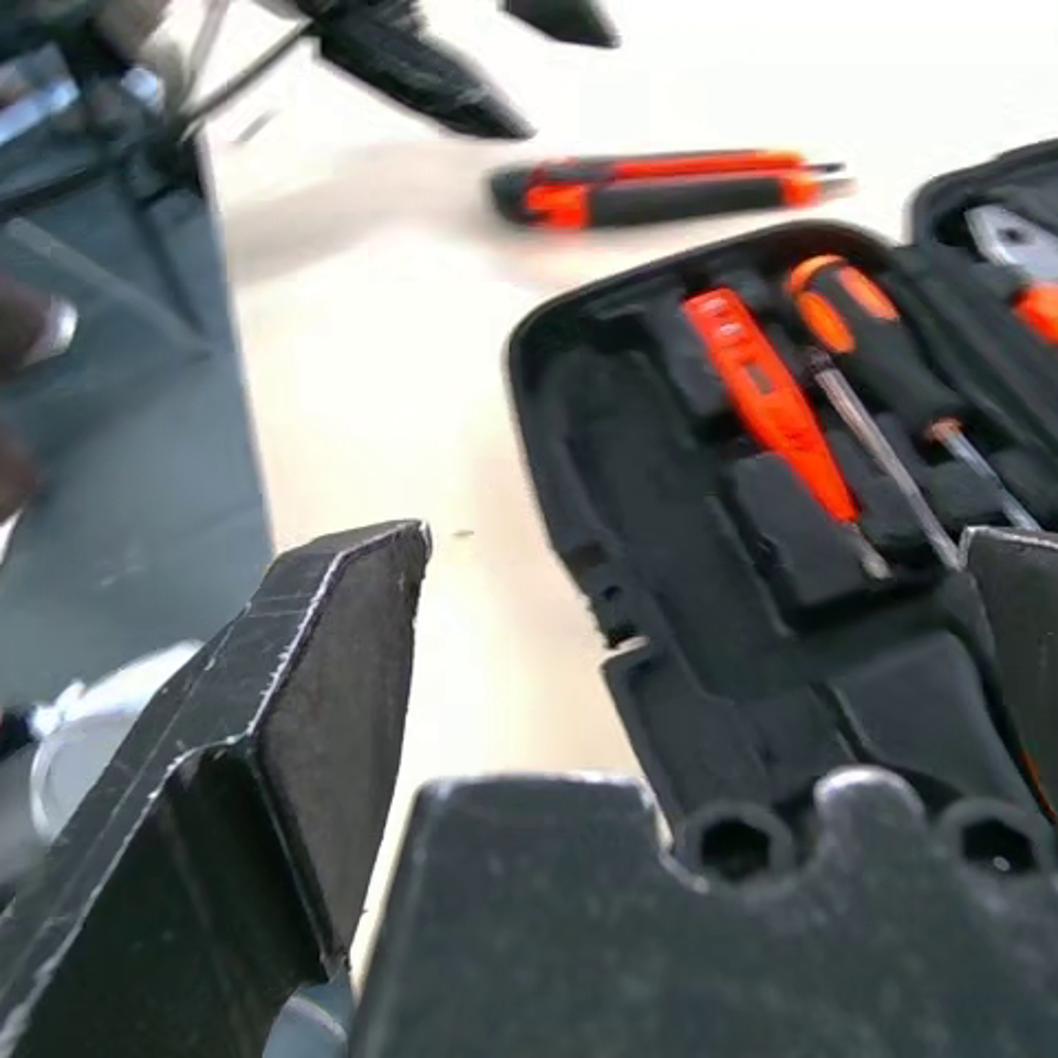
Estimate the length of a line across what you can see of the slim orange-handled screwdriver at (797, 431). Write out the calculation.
True size: about 1.7 cm
Edge pixels: (769, 449), (815, 421)
Size in the image = sqrt((815 - 769)^2 + (449 - 421)^2) = 54 px
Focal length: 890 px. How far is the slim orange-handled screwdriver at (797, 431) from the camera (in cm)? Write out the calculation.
Depth = focal length * true size / size in the image = 890 * 1.7 / 54 = 28.0 cm
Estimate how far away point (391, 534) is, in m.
0.090
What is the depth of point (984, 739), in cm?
19.6
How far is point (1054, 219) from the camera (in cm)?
30.5
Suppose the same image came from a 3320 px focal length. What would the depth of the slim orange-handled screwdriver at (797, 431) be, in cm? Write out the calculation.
Depth = focal length * true size / size in the image = 3320 * 1.7 / 54 = 104.5 cm
